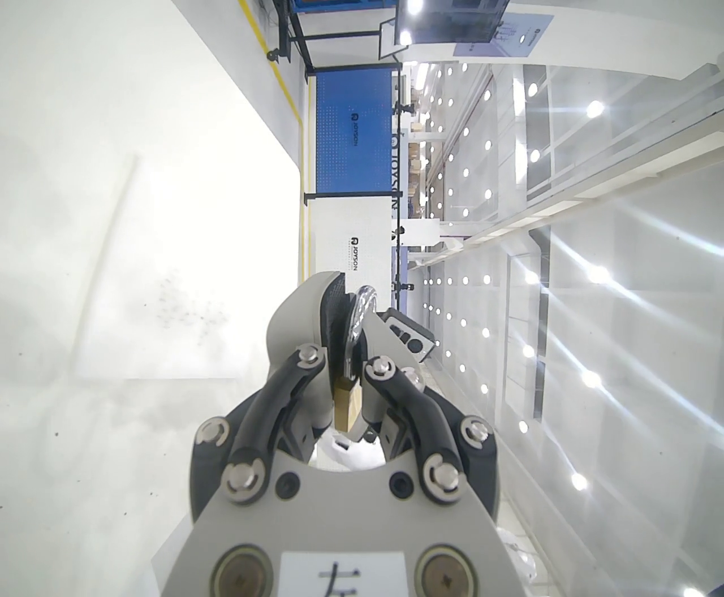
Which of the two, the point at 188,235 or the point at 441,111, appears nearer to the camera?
the point at 188,235

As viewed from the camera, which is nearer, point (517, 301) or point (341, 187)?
point (341, 187)

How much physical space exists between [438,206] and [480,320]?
2.863 meters

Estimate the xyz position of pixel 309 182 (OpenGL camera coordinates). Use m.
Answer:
(-0.504, 1.395, -3.210)

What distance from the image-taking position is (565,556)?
3676mm

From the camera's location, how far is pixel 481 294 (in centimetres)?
585.4

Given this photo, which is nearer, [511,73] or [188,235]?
[188,235]

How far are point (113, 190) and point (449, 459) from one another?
0.984 ft

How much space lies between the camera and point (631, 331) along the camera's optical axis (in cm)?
321.9

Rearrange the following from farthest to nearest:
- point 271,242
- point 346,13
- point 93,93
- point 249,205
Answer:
point 346,13 → point 271,242 → point 249,205 → point 93,93

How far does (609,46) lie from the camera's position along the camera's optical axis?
222.0cm

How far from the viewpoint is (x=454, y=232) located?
5.707 m

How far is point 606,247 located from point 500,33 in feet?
9.772

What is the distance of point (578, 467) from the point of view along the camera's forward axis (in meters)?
3.785

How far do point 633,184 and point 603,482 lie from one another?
13.270 ft

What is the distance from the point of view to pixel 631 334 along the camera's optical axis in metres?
3.220

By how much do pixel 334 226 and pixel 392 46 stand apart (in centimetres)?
184.7

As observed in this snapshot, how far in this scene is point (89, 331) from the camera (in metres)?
0.202

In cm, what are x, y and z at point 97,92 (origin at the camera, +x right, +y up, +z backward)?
(-19.9, 16.0, -18.9)

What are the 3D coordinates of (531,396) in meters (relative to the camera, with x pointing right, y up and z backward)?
(3.163, -1.716, -4.623)

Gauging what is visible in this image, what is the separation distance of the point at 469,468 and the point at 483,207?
247.13 inches

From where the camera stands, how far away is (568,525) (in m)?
3.744

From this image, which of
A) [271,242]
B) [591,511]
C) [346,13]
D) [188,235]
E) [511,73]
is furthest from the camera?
[511,73]
